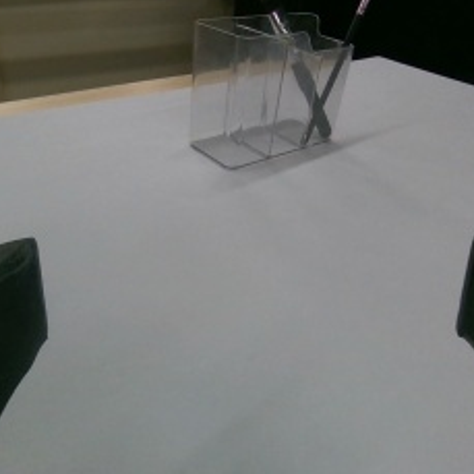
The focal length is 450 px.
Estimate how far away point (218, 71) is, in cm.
32.9
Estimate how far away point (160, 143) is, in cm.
38.4
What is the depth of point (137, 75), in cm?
166.5
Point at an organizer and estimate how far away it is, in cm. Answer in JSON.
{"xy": [268, 90], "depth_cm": 33.2}
